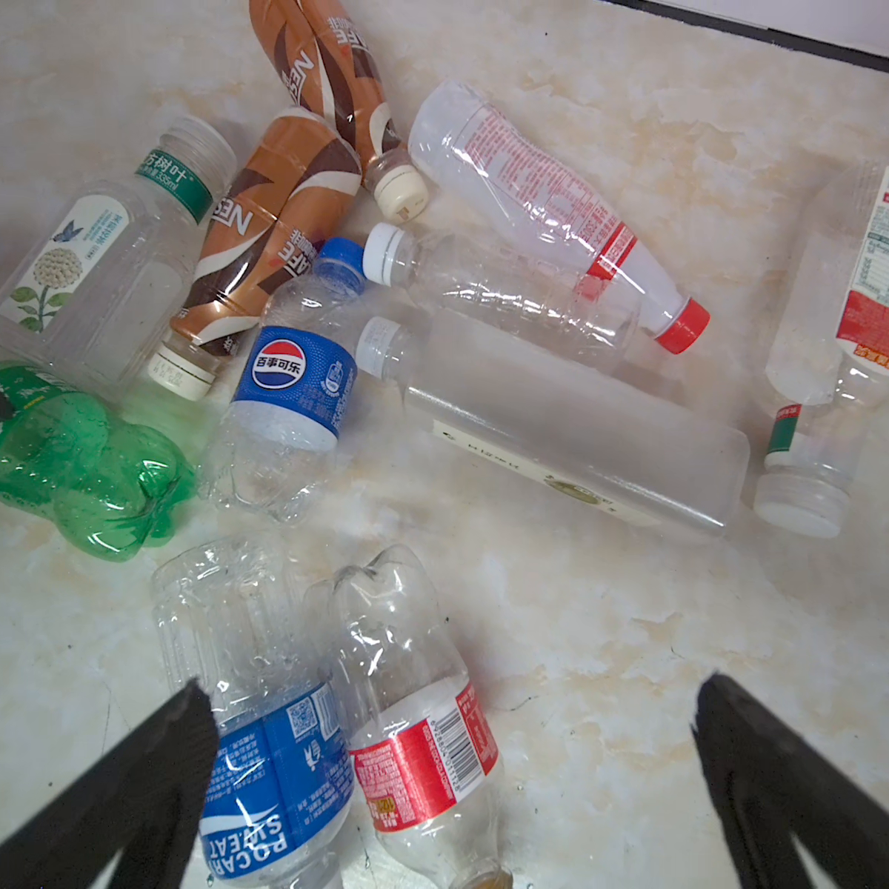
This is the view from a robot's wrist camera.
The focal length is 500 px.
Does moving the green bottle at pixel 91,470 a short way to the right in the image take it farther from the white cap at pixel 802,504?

no

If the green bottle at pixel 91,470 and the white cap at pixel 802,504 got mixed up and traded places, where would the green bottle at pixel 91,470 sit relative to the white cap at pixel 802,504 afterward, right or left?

right

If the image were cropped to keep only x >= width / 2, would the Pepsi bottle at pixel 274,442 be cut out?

yes

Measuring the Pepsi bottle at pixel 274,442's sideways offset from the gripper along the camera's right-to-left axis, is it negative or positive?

positive

